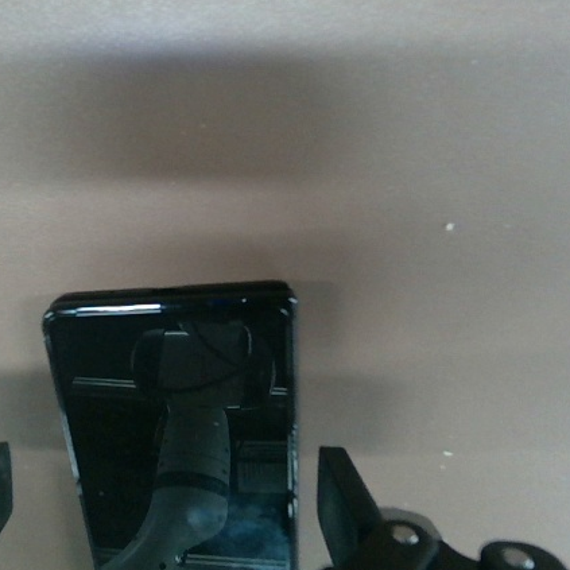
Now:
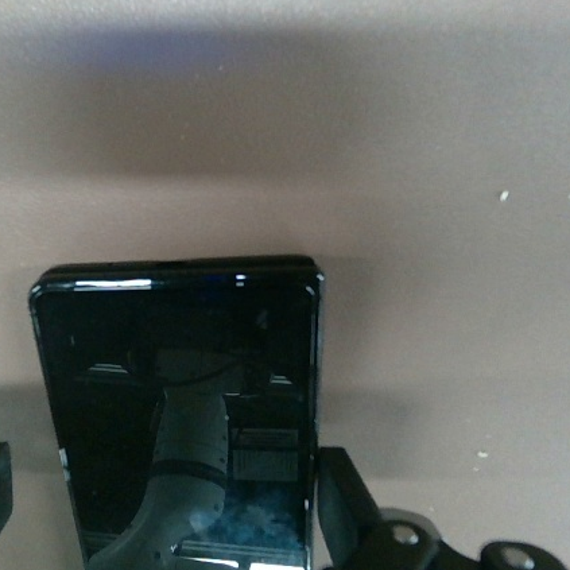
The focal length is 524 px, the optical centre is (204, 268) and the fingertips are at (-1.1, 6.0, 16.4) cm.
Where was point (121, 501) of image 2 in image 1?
[128, 502]
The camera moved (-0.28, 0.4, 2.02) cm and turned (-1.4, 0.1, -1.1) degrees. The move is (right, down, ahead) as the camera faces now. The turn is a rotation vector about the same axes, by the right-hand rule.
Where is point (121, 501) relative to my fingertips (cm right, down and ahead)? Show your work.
In image 1: (128, 502)
Lens distortion: small
Corrected for the turn = (128, 502) rotated by (1.4, -0.1, 1.1) degrees = (124, 485)
Parallax in y = 485 - 501 = -16 px
Pixels from centre = 485 - 268 = 217 px
Depth = (focal length × move down - pixels from centre × move ahead) / parallax = (524 × 0.4 - 217 × 2.02) / (-16) = (209.6 - 438.34) / (-16) = -228.74 / (-16) = 14.3 cm
Right of the camera = (x - centre x) × depth / focal length = (121 - 204) × 14.3 / 524 = -2.3 cm
Down from the camera = (y - centre y) × depth / focal length = (501 - 268) × 14.3 / 524 = 6.4 cm
From the fingertips = (right, down, depth) - fingertips = (-2.3, 6.4, 14.3) - (-1.1, 6.0, 16.4) = (-1.2, 0.4, -2.1) cm
Is that point where the fingertips would close? yes
